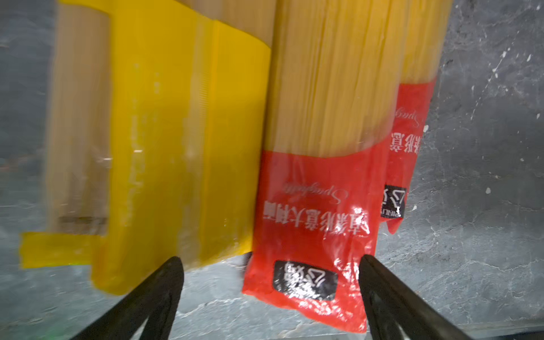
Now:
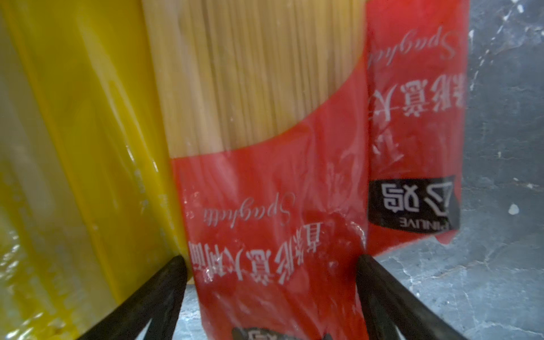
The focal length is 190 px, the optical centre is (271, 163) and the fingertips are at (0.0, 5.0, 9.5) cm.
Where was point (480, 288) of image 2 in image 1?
[469, 239]
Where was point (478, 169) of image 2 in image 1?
[472, 166]
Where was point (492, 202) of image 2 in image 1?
[477, 186]
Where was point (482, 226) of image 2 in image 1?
[472, 200]
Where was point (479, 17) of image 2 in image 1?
[477, 78]
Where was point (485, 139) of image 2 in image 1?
[476, 148]
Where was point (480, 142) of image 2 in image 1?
[474, 150]
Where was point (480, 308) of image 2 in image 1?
[468, 251]
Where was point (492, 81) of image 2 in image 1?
[481, 115]
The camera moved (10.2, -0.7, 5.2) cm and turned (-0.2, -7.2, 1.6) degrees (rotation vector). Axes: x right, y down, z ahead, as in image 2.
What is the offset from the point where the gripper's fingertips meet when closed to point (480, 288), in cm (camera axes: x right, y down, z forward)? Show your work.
Match in image 1: (469, 239)
Lens distortion: small
Without the rotation = (469, 239) rotated by (0.2, 7.2, -1.6) degrees = (529, 244)
Parallax in x = 529 - 480 = 49 px
Pixels from centre = 529 - 271 = 258 px
Depth = (focal length * move right - pixels from centre * move ahead) / parallax = (190 * 10.2 - 258 * 5.2) / 49 = (1938 - 1341.6) / 49 = 596.4 / 49 = 12.2 cm
Right of the camera ≈ 13.4 cm
Down from the camera ≈ 7.6 cm
Offset = (right, down, depth) - fingertips = (13.4, 7.6, 12.2) - (0.0, 5.0, 9.5) = (13.4, 2.6, 2.7) cm
If I closed now, would that point be between the fingertips? no
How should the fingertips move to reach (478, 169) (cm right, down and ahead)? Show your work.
Match in image 1: (472, 166)
Lens distortion: small
Without the rotation = (472, 166) rotated by (0.2, 7.2, -1.6) degrees = (531, 159)
Parallax in x = 531 - 478 = 53 px
Pixels from centre = 531 - 271 = 260 px
Depth = (focal length * move right - pixels from centre * move ahead) / parallax = (190 * 10.2 - 260 * 5.2) / 53 = (1938 - 1352) / 53 = 586 / 53 = 11.1 cm
Right of the camera = (x - centre x) * depth / focal length = (478 - 271) * 11.1 / 190 = 12.1 cm
Down from the camera = (y - centre y) * depth / focal length = (169 - 163) * 11.1 / 190 = 0.4 cm
Offset = (right, down, depth) - fingertips = (12.1, 0.4, 11.1) - (0.0, 5.0, 9.5) = (12.1, -4.6, 1.6) cm
If I closed now, would that point be between the fingertips? no
